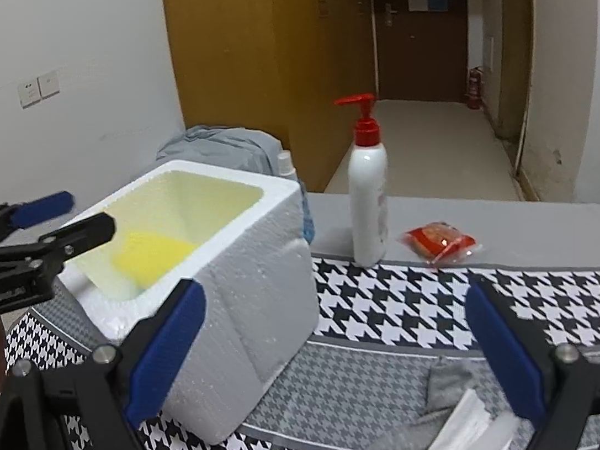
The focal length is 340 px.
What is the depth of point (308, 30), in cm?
165.1
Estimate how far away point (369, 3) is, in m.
3.254
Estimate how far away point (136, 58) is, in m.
1.231
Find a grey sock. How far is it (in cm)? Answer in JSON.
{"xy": [403, 449], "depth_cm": 18.0}
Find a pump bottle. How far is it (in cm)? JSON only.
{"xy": [367, 188], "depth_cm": 35.2}
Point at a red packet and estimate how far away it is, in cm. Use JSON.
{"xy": [440, 240], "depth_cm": 39.5}
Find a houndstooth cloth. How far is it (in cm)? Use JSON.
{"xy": [388, 309], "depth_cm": 34.1}
